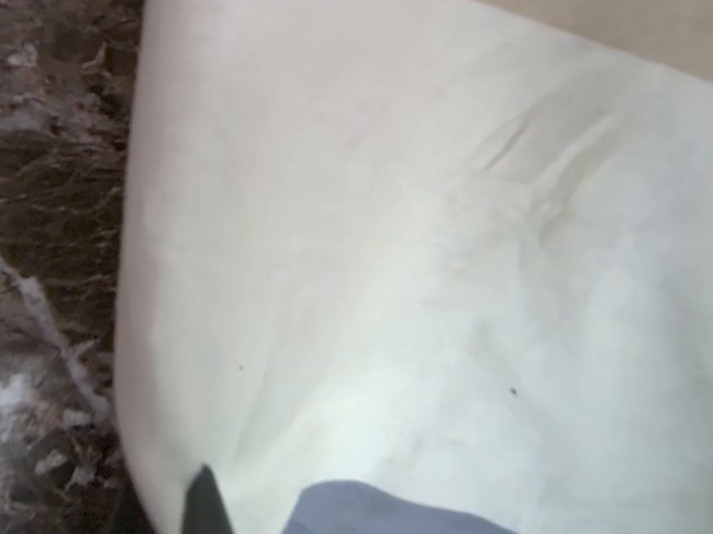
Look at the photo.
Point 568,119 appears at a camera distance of 13.1 centimetres.
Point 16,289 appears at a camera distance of 10.5 centimetres.
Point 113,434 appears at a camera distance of 13.0 centimetres.
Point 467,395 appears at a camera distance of 14.7 centimetres.
